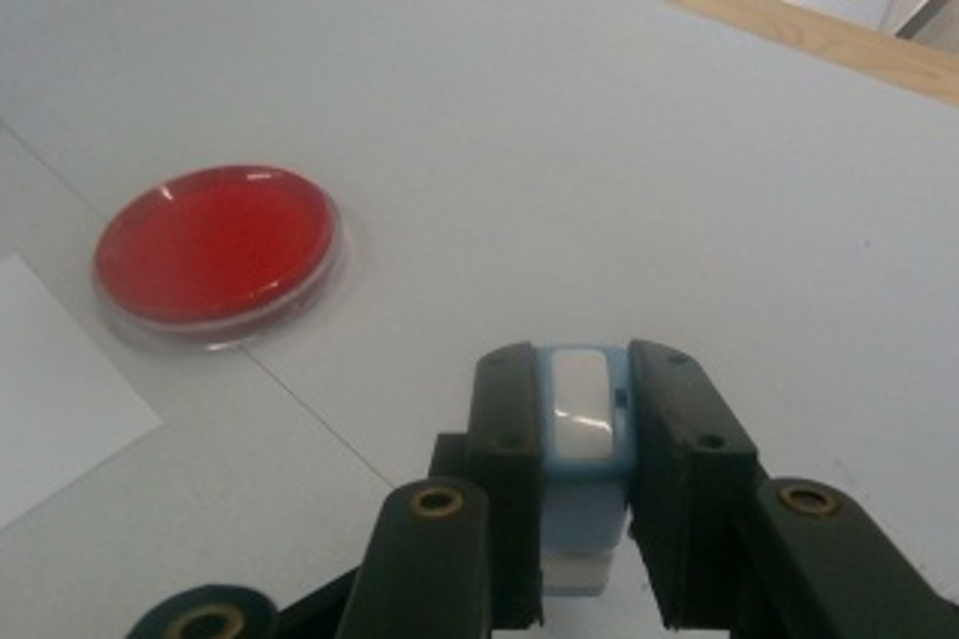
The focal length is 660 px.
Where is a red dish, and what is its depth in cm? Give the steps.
Location: (215, 245)
Edges: (116, 303), (324, 194)
Apparent size = sqrt((324 - 116)^2 + (303 - 194)^2) = 235 px
Physical size: about 7.5 cm
Depth = focal length * physical size / apparent size = 660 * 7.5 / 235 = 21.1 cm
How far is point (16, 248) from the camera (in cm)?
23.5
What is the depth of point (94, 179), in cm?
26.0
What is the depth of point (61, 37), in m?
0.336
